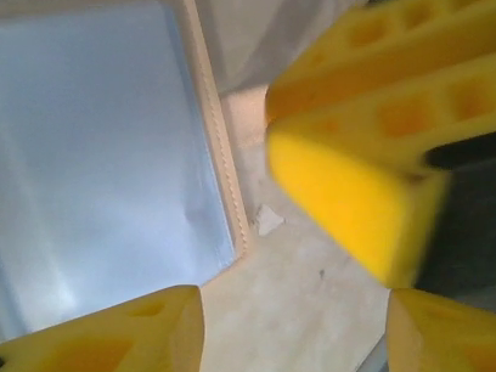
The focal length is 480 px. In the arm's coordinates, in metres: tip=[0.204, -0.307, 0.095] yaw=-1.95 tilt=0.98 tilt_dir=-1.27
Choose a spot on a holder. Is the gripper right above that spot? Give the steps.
Holder: at (82, 157)
Spot straight below the gripper: (108, 265)
Offset right in the image ≈ -0.010 m
Offset up in the image ≈ 0.033 m
Image right, in the arm's axes = (cos(yaw), sin(yaw)) = (cos(-1.95), sin(-1.95)) = (-0.370, -0.929)
Image up, in the arm's axes = (-sin(yaw), cos(yaw)) = (0.929, -0.370)
Move = offset right · image right + offset up · image up = -0.010 · (-0.370, -0.929) + 0.033 · (0.929, -0.370) = (0.034, -0.003) m
New position = tip + move = (0.204, -0.307) + (0.034, -0.003) = (0.238, -0.310) m
Distance to move = √(0.034² + (-0.003)²) = 0.034 m
Lined up (within 0.02 m)? 0.034 ≥ 0.02, so no
